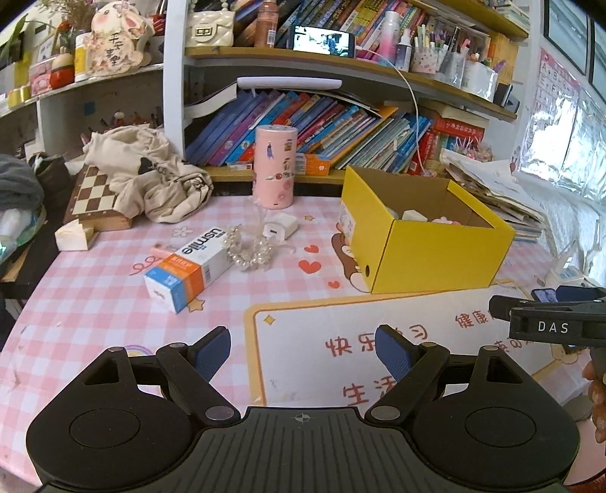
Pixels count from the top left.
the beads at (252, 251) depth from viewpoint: 16 in
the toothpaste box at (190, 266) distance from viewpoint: 13 in
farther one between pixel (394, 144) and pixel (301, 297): Pixel (394, 144)
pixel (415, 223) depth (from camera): 13 in
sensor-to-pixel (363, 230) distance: 16 in
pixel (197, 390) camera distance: 3 in
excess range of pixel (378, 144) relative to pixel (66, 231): 12 in
